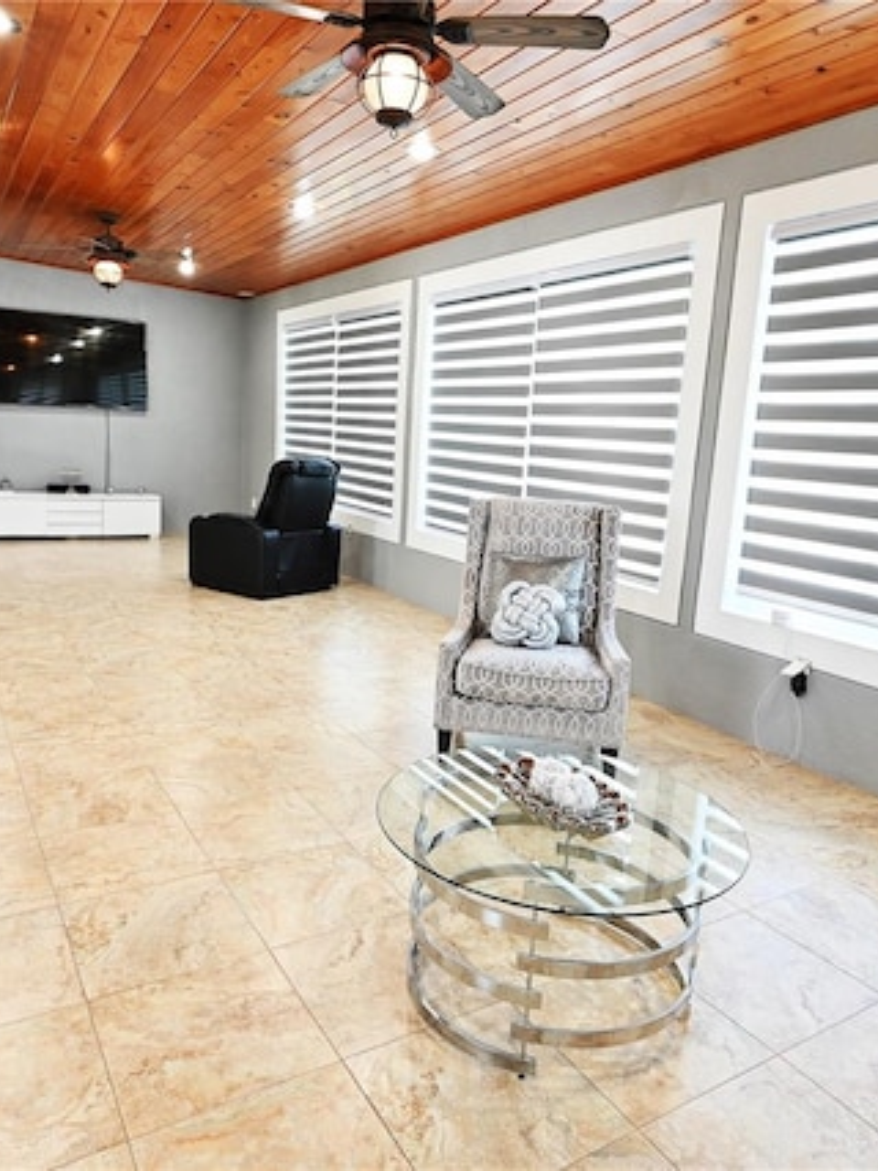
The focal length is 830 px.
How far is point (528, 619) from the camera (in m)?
3.38
